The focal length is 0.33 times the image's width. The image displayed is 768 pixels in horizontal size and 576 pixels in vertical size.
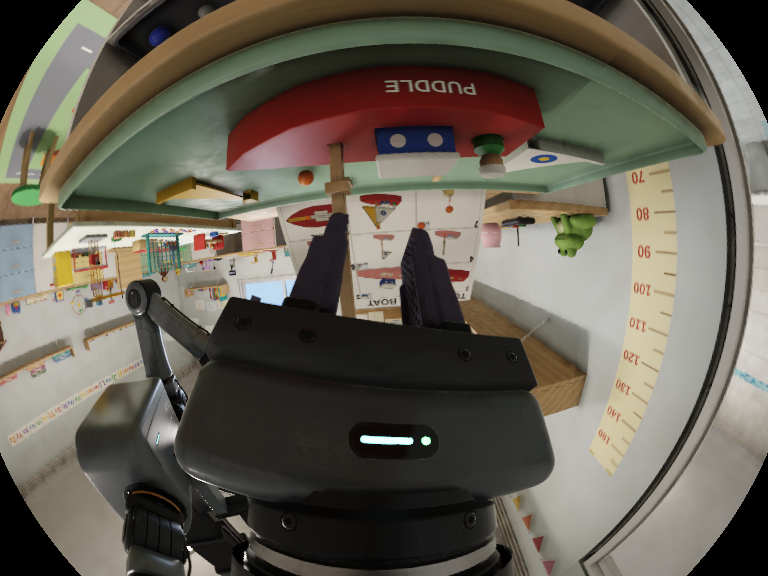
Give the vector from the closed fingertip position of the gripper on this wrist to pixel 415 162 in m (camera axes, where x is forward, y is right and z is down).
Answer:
(-0.003, 0.025, -0.052)

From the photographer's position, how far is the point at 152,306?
46.8cm

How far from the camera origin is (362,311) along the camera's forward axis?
11.536ft

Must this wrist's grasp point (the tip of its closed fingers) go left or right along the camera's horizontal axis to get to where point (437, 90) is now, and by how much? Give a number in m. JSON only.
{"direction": "right", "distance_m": 0.035}

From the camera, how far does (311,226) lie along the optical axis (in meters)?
0.487

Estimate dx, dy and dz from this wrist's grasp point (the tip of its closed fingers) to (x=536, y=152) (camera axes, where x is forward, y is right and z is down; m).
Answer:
(0.055, 0.166, -0.115)

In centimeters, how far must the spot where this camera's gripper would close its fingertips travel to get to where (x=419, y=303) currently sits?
6.5

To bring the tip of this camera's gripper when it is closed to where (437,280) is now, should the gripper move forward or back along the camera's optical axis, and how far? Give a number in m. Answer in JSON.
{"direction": "back", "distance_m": 0.043}

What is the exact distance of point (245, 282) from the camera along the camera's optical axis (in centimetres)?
358.5

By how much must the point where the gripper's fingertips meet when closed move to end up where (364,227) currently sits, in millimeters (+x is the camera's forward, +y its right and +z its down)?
(343, -34, -92)

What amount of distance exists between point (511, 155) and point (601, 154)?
0.409 feet

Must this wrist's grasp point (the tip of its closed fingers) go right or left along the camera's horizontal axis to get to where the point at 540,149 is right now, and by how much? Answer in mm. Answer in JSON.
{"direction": "right", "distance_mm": 167}

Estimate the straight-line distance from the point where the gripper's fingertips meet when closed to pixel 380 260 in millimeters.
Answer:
396

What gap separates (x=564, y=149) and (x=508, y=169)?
0.088 meters

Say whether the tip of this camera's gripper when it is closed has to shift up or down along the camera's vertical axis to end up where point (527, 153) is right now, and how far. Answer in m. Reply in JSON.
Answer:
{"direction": "up", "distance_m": 0.115}

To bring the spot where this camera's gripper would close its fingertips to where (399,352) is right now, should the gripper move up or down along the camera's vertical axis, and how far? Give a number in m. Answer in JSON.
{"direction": "down", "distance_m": 0.046}

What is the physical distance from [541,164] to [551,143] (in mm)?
68

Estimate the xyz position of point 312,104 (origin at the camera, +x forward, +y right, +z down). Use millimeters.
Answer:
(118, -43, -109)

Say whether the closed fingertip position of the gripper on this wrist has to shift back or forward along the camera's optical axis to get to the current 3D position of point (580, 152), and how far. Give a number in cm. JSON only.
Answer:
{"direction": "forward", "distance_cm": 4.4}

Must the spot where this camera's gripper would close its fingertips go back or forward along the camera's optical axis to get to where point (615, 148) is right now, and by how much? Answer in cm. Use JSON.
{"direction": "forward", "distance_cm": 2.1}
